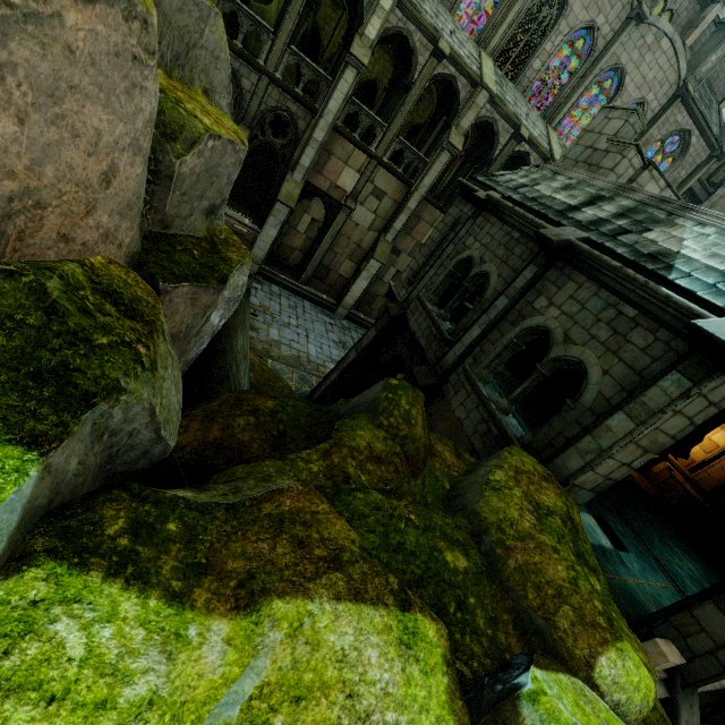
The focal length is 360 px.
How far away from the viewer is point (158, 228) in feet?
13.5

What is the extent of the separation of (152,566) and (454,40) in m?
23.4

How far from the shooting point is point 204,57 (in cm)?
455

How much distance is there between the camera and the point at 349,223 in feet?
68.2

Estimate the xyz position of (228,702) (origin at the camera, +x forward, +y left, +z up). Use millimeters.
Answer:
(1497, 554, -1406)

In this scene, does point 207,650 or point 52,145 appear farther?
point 52,145

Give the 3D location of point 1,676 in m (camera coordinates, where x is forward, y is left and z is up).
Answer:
(1.21, 1.21, -1.05)

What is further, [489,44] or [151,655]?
[489,44]

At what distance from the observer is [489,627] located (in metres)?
3.28

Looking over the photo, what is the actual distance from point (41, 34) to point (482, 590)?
17.8 feet

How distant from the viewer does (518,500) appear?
473 centimetres

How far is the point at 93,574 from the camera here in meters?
1.53

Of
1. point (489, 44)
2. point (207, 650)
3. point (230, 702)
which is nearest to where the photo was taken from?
point (230, 702)

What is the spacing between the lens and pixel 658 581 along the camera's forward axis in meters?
8.34

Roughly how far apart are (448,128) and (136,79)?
1986 centimetres

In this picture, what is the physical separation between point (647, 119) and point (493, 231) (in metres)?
23.0

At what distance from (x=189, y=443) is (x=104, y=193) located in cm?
285

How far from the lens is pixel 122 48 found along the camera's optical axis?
2709 mm

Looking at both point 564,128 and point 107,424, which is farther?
point 564,128

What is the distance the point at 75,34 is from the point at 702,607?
9938mm

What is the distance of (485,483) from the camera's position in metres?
4.90

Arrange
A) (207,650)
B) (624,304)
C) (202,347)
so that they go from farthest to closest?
(624,304)
(202,347)
(207,650)

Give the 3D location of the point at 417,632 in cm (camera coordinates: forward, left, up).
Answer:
(223, -34, -166)
